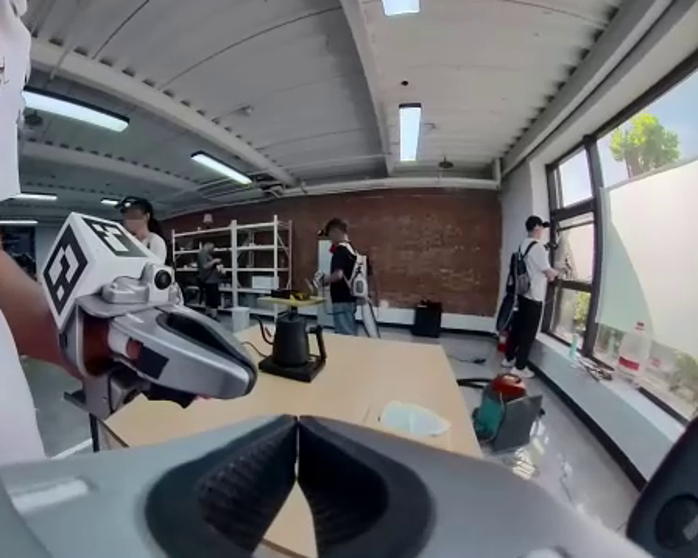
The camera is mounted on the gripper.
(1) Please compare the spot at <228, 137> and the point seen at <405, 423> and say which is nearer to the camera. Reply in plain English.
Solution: It looks like the point seen at <405, 423> is nearer.
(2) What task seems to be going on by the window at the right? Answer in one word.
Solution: Cleaning
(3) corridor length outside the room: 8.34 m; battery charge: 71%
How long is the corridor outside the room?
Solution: 8.34 m
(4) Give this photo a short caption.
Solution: People working in a brick-walled workshop
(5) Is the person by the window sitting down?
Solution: No, they're standing.
